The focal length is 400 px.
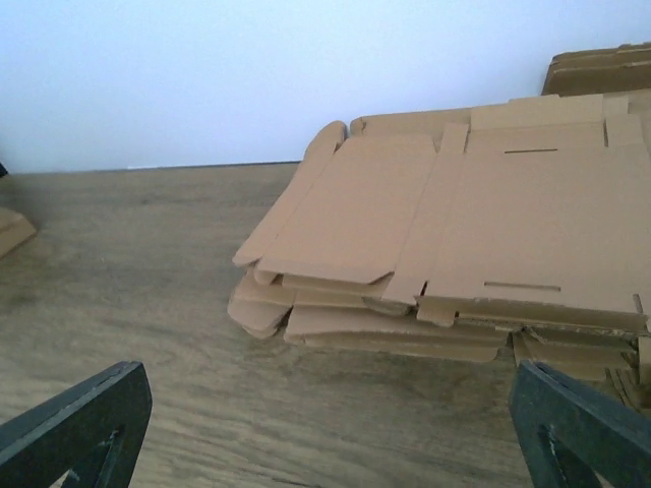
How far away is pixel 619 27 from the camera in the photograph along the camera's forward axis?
41.2 centimetres

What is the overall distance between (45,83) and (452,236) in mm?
656

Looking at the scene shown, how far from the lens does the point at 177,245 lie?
468 millimetres

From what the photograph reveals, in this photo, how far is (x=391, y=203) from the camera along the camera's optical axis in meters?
0.398

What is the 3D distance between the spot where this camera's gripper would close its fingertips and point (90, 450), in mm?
50

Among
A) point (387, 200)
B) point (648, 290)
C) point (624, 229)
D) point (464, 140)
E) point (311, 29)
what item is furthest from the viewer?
point (311, 29)

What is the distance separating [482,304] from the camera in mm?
255

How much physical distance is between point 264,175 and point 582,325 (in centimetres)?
43.2

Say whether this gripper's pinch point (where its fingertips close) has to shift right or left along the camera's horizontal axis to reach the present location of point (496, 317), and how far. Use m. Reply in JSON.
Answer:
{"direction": "right", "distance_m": 0.110}

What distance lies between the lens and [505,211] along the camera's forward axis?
0.349 meters

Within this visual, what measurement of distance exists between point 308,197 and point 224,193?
15.4 cm

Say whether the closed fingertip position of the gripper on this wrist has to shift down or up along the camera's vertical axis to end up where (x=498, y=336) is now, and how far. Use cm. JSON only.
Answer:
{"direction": "down", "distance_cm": 2.6}

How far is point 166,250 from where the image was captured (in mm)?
465

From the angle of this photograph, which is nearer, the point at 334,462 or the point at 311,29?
the point at 334,462

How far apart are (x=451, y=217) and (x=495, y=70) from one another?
0.226 m

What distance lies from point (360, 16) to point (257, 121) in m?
0.203

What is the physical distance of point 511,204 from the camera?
0.355 m

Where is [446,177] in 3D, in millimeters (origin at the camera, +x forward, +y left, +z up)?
(413, -127, 69)

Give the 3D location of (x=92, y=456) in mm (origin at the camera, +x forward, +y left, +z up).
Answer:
(79, 46, -43)

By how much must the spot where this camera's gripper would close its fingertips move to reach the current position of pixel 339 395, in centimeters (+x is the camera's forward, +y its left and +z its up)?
(19.4, -1.0, -7.7)

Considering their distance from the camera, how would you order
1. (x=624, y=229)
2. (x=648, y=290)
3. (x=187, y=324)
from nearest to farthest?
(x=648, y=290), (x=624, y=229), (x=187, y=324)

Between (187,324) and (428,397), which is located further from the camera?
(187,324)

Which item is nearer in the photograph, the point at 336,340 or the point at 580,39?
the point at 336,340

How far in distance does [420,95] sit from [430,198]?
0.608ft

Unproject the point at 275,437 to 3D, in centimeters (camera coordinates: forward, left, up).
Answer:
(27.4, 3.4, -13.4)

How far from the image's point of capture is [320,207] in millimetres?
423

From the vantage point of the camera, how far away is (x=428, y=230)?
355 millimetres
